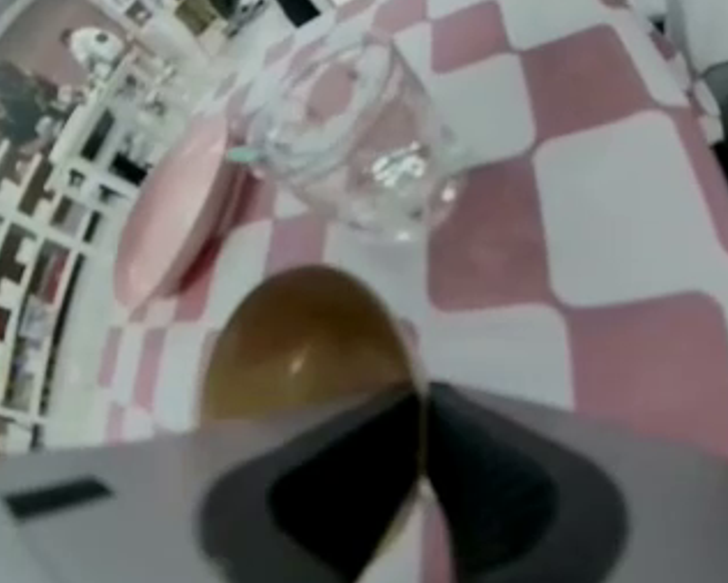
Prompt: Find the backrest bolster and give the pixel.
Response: Not in frame

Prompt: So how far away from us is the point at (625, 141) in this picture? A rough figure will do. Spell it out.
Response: One hundred twenty-four millimetres

